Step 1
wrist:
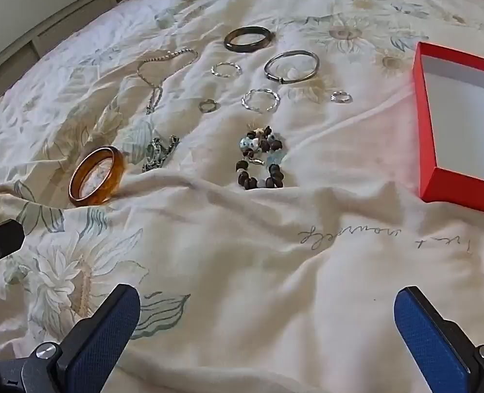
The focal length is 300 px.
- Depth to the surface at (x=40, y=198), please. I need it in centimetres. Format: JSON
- {"estimate_cm": 27.3}
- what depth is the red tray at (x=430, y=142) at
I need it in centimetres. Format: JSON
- {"estimate_cm": 17.7}
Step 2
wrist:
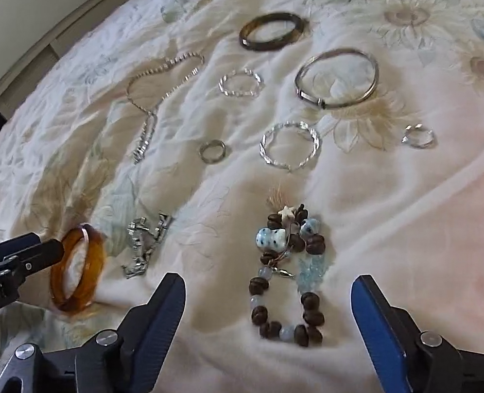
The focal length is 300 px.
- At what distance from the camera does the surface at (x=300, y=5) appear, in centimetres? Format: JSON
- {"estimate_cm": 32.0}
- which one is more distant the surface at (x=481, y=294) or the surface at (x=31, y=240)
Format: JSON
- {"estimate": "surface at (x=31, y=240)"}
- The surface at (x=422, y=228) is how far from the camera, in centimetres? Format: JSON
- {"estimate_cm": 13.3}
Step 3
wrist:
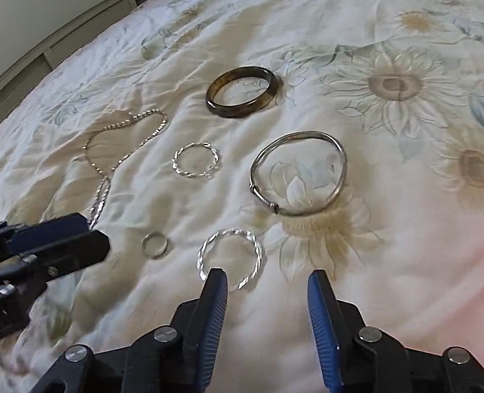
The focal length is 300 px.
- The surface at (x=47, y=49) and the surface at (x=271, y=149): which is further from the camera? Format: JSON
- {"estimate": "surface at (x=47, y=49)"}
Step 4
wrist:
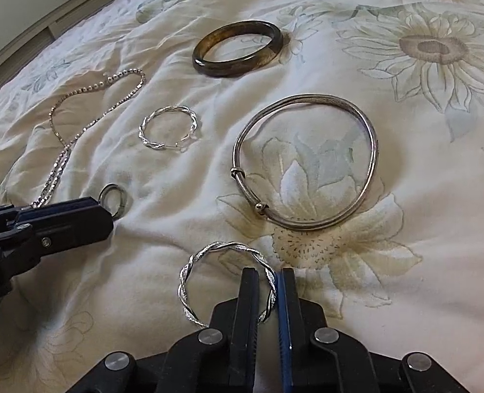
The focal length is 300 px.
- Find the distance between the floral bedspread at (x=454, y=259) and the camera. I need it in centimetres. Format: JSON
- {"estimate_cm": 8.5}
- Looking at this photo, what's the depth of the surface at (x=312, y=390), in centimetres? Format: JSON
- {"estimate_cm": 6.2}
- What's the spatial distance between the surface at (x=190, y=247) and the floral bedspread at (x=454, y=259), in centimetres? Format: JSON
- {"estimate_cm": 10.4}
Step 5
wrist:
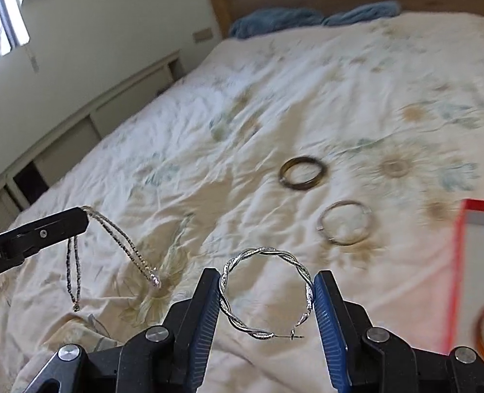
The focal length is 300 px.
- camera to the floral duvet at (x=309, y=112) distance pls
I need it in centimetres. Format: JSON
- {"estimate_cm": 64.0}
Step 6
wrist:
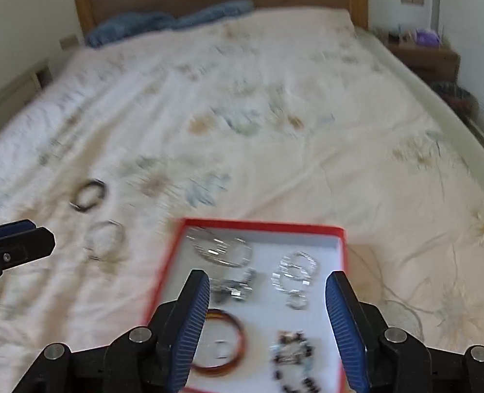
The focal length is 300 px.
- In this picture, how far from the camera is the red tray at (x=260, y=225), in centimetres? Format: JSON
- {"estimate_cm": 36.6}
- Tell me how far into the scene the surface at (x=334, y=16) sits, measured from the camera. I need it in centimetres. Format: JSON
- {"estimate_cm": 121.8}
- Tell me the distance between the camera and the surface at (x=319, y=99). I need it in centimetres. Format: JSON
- {"estimate_cm": 66.4}
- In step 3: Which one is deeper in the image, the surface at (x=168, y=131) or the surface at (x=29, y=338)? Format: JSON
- {"estimate": "surface at (x=168, y=131)"}
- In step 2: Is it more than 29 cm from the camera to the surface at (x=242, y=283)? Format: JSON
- {"estimate": false}
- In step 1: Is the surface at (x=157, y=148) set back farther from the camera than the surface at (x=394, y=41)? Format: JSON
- {"estimate": false}
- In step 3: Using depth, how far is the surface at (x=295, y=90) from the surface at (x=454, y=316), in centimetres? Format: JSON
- {"estimate_cm": 22.7}
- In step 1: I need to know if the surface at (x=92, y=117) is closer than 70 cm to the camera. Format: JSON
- {"estimate": true}
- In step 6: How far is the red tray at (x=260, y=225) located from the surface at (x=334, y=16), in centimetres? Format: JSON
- {"estimate_cm": 131.8}
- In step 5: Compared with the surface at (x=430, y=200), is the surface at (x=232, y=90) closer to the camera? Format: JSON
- {"estimate": false}
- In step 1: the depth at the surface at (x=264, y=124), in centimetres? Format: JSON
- {"estimate_cm": 29.1}
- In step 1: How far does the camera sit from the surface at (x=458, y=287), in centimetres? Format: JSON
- {"estimate_cm": 13.8}
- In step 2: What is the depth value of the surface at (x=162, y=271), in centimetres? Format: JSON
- {"estimate_cm": 18.0}
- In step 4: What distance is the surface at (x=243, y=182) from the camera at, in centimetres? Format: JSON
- {"estimate_cm": 13.5}
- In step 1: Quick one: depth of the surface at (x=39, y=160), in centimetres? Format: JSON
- {"estimate_cm": 29.4}
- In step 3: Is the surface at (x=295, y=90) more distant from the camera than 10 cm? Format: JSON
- {"estimate": true}
